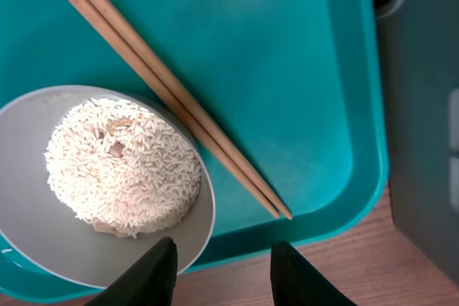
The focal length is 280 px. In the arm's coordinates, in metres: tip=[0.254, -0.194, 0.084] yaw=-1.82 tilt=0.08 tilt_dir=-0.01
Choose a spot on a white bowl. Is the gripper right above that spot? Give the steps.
White bowl: pixel (83, 255)
Where the gripper would land: (226, 163)
Gap right in the picture ≈ -0.088 m
Gap up in the picture ≈ -0.055 m
Picture right, in the arm's axes = (cos(yaw), sin(yaw)) = (cos(-1.82), sin(-1.82)) = (-0.247, -0.969)
Picture up, in the arm's axes = (-sin(yaw), cos(yaw)) = (0.969, -0.247)
Move = gap right × picture right + gap up × picture up = -0.088 × (-0.247, -0.969) + (-0.055) × (0.969, -0.247) = (-0.032, 0.099) m
Goal = tip + move = (0.254, -0.194) + (-0.032, 0.099) = (0.222, -0.095) m
Distance to move = √((-0.032)² + 0.099²) = 0.104 m
Lined up (within 0.02 m)? 0.104 ≥ 0.02, so no
